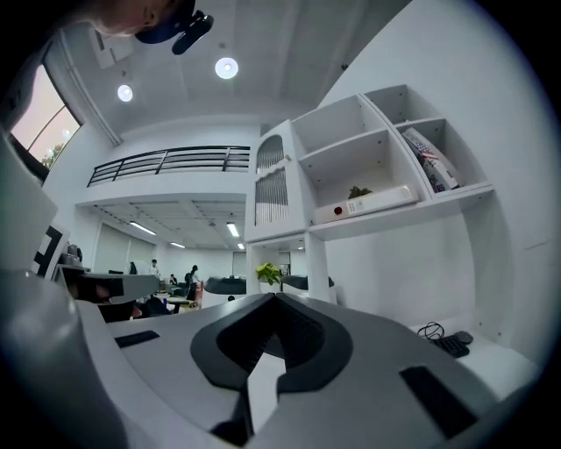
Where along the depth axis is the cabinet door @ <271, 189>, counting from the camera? 1.9ft
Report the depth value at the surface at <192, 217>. 11.0ft
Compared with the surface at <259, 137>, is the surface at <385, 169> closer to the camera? yes
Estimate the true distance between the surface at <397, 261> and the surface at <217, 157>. 10.7ft
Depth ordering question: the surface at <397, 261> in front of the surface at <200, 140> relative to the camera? yes
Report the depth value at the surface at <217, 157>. 8.3ft
